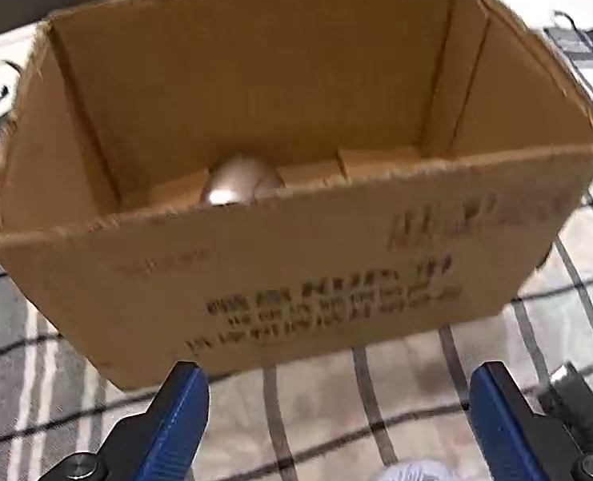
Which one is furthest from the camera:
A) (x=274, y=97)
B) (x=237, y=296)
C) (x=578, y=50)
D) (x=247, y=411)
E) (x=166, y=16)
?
(x=578, y=50)

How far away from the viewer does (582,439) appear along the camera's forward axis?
0.690ft

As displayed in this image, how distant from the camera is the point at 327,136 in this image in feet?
1.06

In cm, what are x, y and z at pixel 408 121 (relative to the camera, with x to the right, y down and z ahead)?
(7.6, -8.3, 32.6)

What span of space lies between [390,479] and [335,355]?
0.08 metres

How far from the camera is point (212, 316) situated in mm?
196

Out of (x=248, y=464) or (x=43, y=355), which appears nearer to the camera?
(x=248, y=464)

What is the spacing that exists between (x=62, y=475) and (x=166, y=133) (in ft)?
0.81

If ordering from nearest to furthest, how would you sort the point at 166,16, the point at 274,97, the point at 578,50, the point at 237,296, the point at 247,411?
1. the point at 237,296
2. the point at 166,16
3. the point at 247,411
4. the point at 274,97
5. the point at 578,50

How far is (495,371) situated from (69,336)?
0.17m

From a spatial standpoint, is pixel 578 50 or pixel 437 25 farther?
pixel 578 50

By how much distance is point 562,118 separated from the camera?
0.619ft

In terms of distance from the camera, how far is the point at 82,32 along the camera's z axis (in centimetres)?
22.3

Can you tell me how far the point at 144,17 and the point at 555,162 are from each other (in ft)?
0.67

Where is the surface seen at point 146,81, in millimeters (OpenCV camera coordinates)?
(-86, -89, 259)

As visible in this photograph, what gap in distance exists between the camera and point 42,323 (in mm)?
282

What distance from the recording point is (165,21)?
0.23 m

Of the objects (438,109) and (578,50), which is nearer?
(438,109)

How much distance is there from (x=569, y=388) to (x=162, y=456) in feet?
0.72

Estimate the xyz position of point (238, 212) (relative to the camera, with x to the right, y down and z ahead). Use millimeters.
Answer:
(-17, -8, 145)

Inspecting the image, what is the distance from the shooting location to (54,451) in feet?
0.77

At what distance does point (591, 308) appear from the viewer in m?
0.28

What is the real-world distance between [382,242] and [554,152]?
0.07 m
